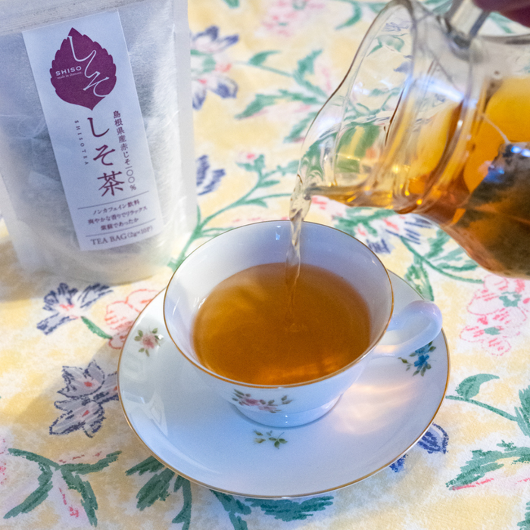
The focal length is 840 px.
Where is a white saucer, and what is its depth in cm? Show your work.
Location: (270, 450)
Opposite edges: (125, 413), (431, 420)
Size in the image = √((431 − 125)² + (420 − 413)²) = 306 px
True size ≈ 12.9 cm
Distance from the camera = focal length × true size ÷ size in the image = 840 × 12.9 ÷ 306 = 35.4 cm
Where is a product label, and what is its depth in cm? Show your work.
Location: (95, 129)
Opposite edges: (70, 20), (123, 243)
Size in the image = √((123 − 70)² + (243 − 20)²) = 229 px
True size ≈ 10.7 cm
Distance from the camera = focal length × true size ÷ size in the image = 840 × 10.7 ÷ 229 = 39.2 cm
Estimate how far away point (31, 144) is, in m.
0.392
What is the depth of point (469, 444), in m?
0.358
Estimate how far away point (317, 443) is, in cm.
35.0
